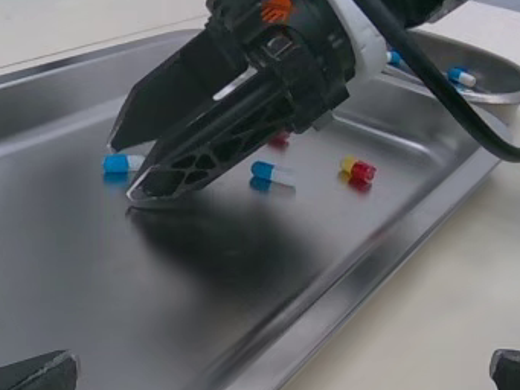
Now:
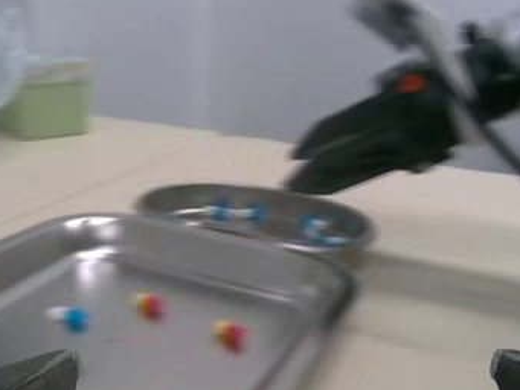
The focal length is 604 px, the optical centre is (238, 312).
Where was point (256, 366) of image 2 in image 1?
[377, 213]
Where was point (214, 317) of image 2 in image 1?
[345, 152]
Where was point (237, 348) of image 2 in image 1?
[363, 188]
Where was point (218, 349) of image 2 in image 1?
[343, 186]
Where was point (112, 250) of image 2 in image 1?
hidden
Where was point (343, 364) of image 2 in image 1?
[477, 221]
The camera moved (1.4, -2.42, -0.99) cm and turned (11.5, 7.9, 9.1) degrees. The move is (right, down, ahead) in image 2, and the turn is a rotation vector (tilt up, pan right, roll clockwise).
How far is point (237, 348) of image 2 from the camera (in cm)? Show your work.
Same point in image 1: (363, 188)
Lens distortion: small
Without the rotation = (363, 188) rotated by (-11.5, -7.9, -9.1) degrees = (265, 301)
Disparity in y = 301 − 348 = -47 px
Pixels from centre = 301 − 312 = -11 px
Depth = (focal length × move down − pixels from centre × move ahead) ÷ disparity = (604 × (-2.42) − (-11) × (-0.99)) ÷ (-47) = (-1461.68 − 10.89) ÷ (-47) = -1472.57 ÷ (-47) = 31.3 cm
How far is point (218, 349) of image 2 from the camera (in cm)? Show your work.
Same point in image 1: (343, 186)
Lens distortion: small
Without the rotation = (343, 186) rotated by (-11.5, -7.9, -9.1) degrees = (246, 302)
Disparity in y = 302 − 349 = -47 px
Pixels from centre = 302 − 312 = -10 px
Depth = (focal length × move down − pixels from centre × move ahead) ÷ disparity = (604 × (-2.42) − (-10) × (-0.99)) ÷ (-47) = (-1461.68 − 9.9) ÷ (-47) = -1471.58 ÷ (-47) = 31.3 cm
